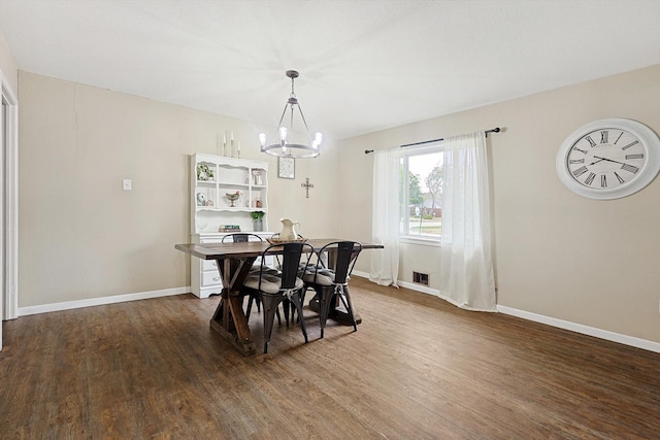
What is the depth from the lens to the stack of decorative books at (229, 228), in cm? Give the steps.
Edge pixels: (218, 229), (240, 228)
Physical size across the view ≈ 31.0 cm
Size in the image = √((240 − 218)² + (229 − 228)²) = 22 px
Focal length ≈ 320 px
Depth = focal length × physical size / size in the image = 320 × 31.0 / 22 = 450.9 cm
